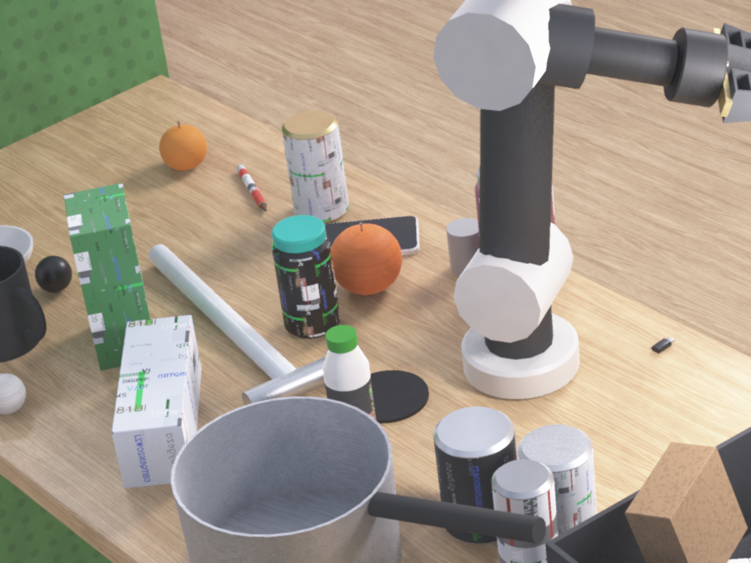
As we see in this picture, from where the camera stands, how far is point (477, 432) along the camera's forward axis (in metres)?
1.76

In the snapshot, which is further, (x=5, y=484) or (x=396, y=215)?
(x=5, y=484)

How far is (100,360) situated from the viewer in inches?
82.51

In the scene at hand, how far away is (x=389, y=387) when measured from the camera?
2.01 meters

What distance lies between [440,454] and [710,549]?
0.28 metres

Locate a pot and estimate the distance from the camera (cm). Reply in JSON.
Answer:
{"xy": [308, 487], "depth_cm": 188.2}

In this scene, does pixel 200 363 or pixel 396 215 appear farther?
pixel 396 215

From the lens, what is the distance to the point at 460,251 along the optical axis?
2.16m

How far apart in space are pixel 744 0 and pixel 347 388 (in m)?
2.75

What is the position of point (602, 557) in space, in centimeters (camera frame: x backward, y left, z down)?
(-165.5, -19.3, 23.5)

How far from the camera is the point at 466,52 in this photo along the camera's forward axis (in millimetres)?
1633

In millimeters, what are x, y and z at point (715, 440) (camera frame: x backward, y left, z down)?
(-1890, -330, 154)

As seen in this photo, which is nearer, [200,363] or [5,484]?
[200,363]

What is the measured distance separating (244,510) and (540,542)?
333mm

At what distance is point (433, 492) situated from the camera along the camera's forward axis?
1871mm

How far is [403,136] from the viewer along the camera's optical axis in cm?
404.1

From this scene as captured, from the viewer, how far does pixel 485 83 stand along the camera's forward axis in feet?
5.39

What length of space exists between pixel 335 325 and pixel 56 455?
335 millimetres

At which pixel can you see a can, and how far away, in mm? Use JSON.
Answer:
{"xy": [472, 460], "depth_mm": 1740}
